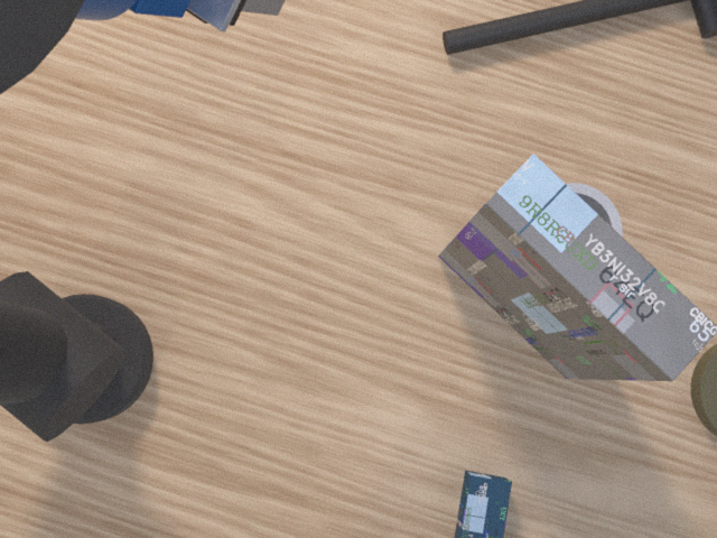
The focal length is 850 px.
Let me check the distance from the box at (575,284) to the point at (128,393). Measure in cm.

45.4

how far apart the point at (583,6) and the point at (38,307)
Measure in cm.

62.6

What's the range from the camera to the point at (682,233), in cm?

90.0

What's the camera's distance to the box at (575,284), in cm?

60.7

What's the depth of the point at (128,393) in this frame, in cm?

82.7

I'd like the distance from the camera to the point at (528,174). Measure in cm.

61.6

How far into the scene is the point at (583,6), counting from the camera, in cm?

90.1

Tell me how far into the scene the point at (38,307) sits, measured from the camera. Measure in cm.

68.0

